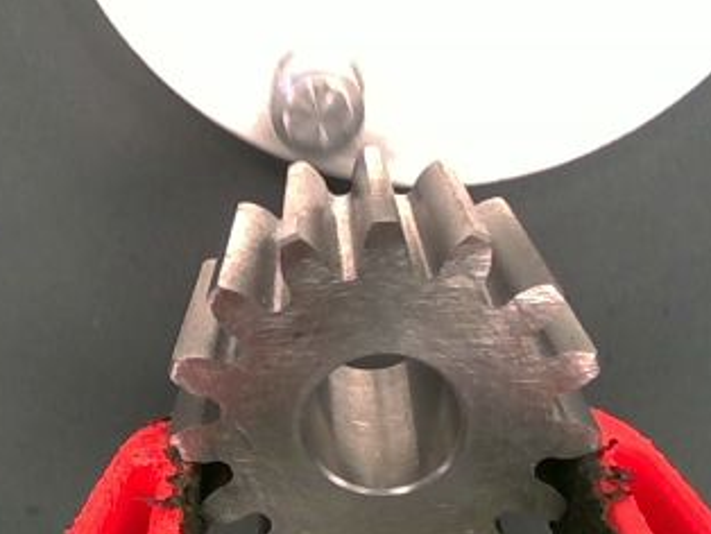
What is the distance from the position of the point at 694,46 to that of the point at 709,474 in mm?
96

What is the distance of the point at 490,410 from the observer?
0.08 meters

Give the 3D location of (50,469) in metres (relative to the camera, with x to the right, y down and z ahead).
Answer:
(-0.067, 0.045, 0.191)

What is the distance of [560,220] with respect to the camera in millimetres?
175

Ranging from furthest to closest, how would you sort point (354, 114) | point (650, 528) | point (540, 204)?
point (540, 204), point (354, 114), point (650, 528)

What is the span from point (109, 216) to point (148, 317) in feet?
0.07

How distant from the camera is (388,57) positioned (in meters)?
0.15

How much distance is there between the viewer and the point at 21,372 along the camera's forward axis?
0.18m

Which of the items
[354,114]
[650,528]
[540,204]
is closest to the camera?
[650,528]

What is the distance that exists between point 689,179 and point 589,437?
105mm

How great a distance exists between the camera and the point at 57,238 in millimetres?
171

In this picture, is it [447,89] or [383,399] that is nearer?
[383,399]

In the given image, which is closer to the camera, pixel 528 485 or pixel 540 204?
pixel 528 485

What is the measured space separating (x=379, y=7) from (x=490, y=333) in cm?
8.8

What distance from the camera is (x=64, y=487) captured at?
193 millimetres

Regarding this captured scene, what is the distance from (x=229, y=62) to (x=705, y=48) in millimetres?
85

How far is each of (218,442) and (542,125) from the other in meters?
0.10

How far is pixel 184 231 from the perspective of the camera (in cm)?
17.2

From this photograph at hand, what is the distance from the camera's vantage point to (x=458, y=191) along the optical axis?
87 mm

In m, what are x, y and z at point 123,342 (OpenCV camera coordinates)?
(-0.048, 0.016, 0.180)

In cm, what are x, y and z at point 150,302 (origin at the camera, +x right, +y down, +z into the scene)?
(-4.2, 0.7, 17.7)

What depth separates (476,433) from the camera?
0.276 feet

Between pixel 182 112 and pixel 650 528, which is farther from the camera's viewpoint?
pixel 182 112
